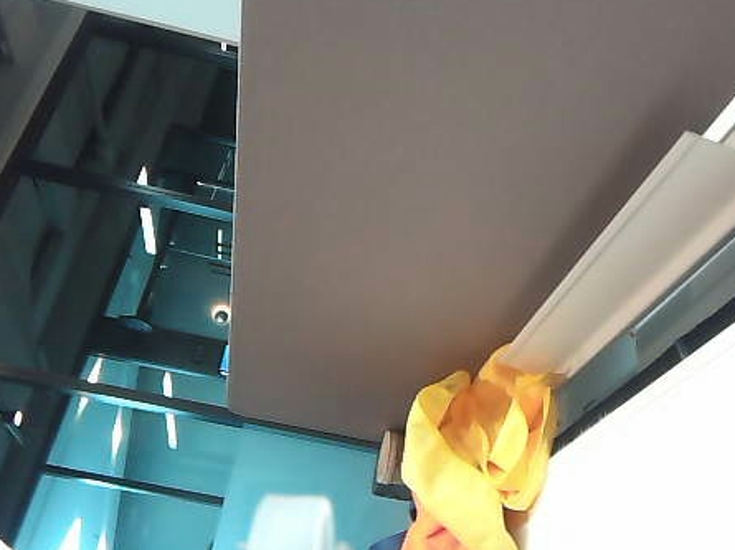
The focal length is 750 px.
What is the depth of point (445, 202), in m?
0.61
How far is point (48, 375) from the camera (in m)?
3.45
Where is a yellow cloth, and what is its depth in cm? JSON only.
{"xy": [479, 436], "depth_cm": 78.4}
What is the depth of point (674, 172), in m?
0.49
